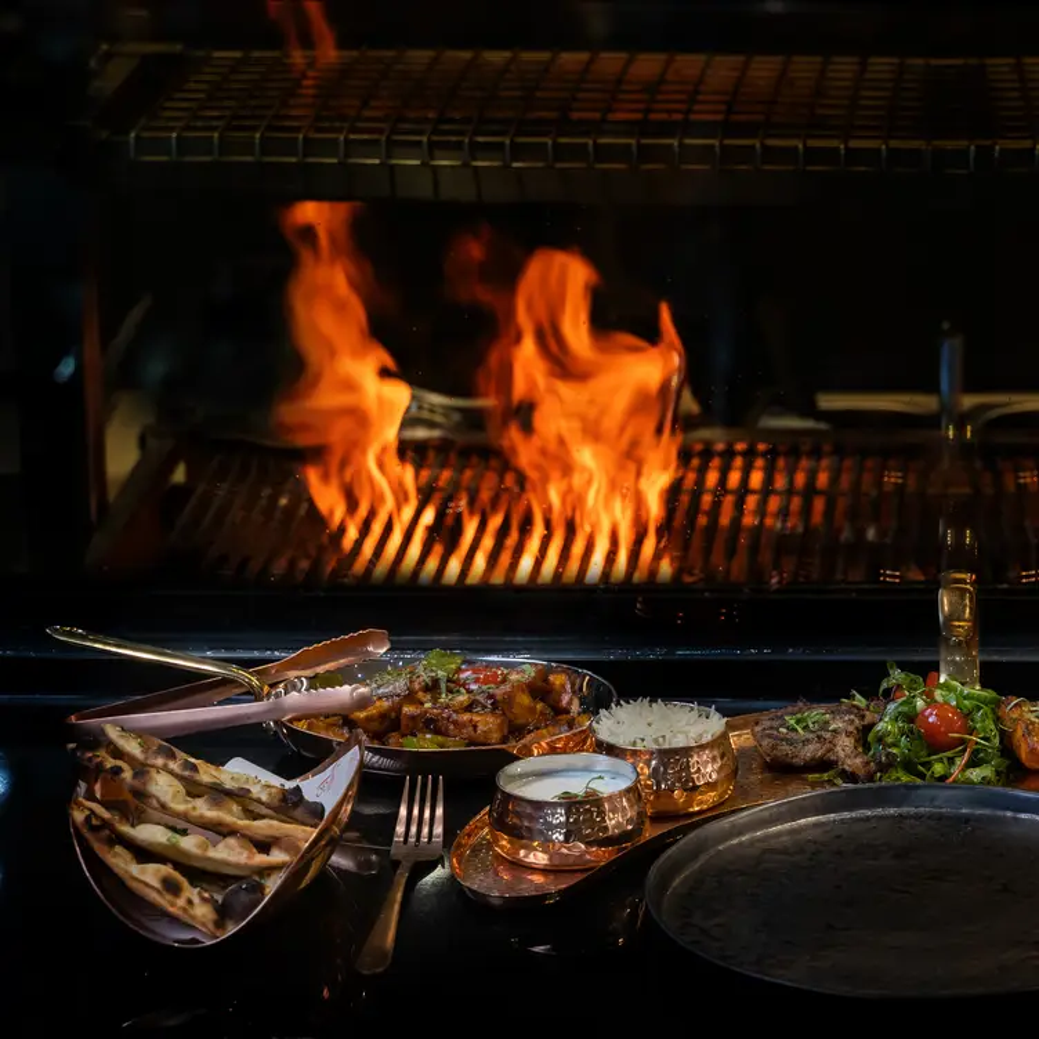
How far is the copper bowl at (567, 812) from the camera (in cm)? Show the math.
Endpoints: (488, 817), (646, 817)
True span: about 24.0 cm
Span in the image = 646 - 488 = 158 px
Focal length: about 1630 px
Depth = focal length * true span / span in the image = 1630 * 24.0 / 158 = 247.6 cm
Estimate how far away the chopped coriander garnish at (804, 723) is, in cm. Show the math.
Endpoints: (785, 723), (830, 719)
True span: about 7.9 cm
Span in the image = sqrt((830 - 785)^2 + (723 - 719)^2) = 45 px
Depth = focal length * true span / span in the image = 1630 * 7.9 / 45 = 286.2 cm
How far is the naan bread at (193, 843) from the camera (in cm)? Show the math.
Endpoints: (73, 808), (291, 862)
True span: about 31.8 cm
Span in the image = sqrt((291 - 73)^2 + (862 - 808)^2) = 225 px
Depth = focal length * true span / span in the image = 1630 * 31.8 / 225 = 230.4 cm
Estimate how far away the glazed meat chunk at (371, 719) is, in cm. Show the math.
Endpoints: (354, 725), (400, 701)
True span: about 9.6 cm
Span in the image = sqrt((400 - 354)^2 + (725 - 701)^2) = 52 px
Depth = focal length * true span / span in the image = 1630 * 9.6 / 52 = 300.9 cm
